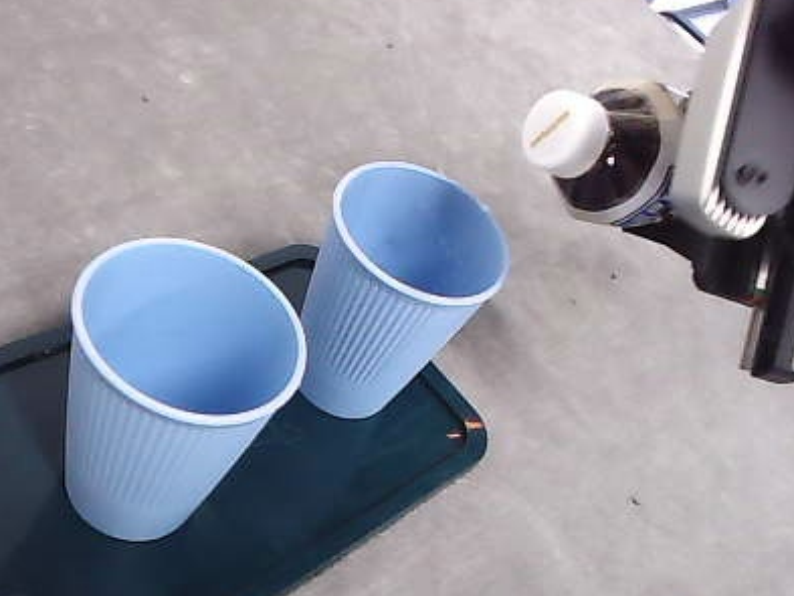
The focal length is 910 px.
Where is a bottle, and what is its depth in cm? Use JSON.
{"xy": [607, 144], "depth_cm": 32.8}
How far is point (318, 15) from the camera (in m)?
0.688
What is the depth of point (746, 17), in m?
0.272
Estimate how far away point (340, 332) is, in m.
0.413
